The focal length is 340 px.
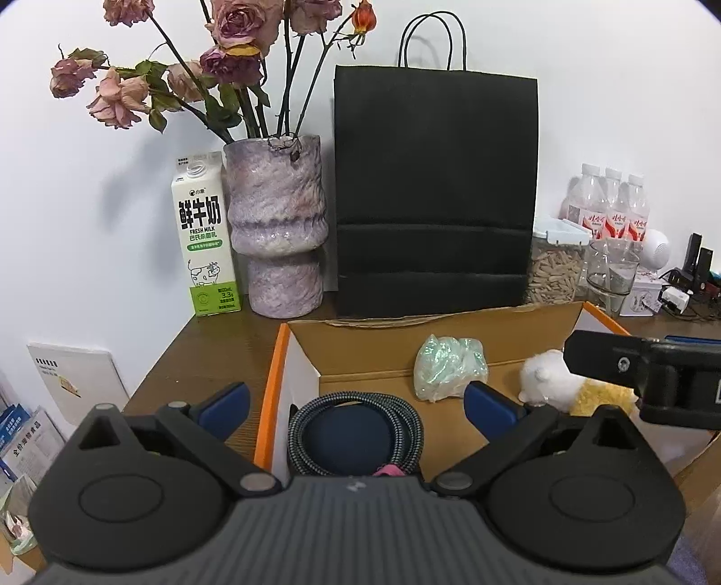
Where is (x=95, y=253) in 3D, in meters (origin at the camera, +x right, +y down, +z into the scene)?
(-0.540, -0.100, 0.534)

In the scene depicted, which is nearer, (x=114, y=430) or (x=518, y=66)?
(x=114, y=430)

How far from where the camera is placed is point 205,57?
0.229 meters

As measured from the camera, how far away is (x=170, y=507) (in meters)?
0.045

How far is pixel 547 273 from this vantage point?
424mm

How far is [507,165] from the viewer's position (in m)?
0.356

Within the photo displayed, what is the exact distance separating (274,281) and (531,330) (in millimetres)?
320

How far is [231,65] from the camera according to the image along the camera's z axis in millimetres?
243

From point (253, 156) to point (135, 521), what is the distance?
0.382 metres

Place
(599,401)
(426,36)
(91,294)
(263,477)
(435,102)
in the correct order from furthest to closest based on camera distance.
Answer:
(91,294), (426,36), (435,102), (599,401), (263,477)

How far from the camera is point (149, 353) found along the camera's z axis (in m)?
0.638

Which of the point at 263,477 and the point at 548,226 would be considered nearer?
the point at 263,477

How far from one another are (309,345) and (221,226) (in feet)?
0.750

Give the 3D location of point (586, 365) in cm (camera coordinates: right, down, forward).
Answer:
(11.9, 3.3, 14.3)

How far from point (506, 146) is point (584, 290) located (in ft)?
0.834

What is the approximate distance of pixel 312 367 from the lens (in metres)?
0.316

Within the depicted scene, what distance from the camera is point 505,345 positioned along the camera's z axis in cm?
33.2

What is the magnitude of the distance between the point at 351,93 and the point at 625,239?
51.2 centimetres

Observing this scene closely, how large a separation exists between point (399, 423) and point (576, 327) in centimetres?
26.0

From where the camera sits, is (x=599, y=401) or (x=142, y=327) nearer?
(x=599, y=401)

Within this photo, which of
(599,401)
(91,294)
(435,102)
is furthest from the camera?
(91,294)

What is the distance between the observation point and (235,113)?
33.9cm

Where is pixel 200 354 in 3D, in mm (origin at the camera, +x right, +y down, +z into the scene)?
(-194, 66, 380)
